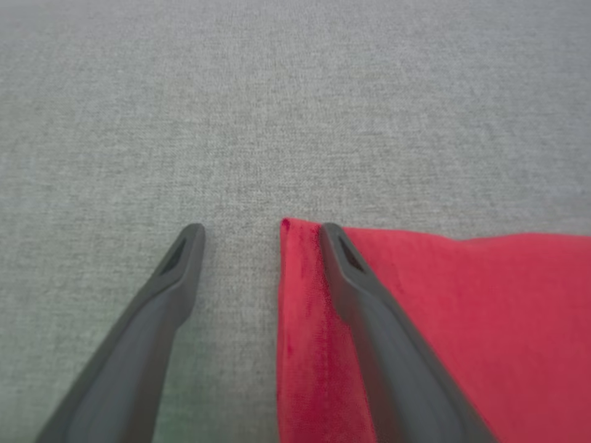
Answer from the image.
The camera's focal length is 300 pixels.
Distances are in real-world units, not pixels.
A straight line from the spot at (460, 241) to the spot at (51, 395) would be 135 mm long.
The distance between the lens and the spot at (5, 351) is 85 mm.
The spot at (235, 45) has a depth from the camera of 145 mm.
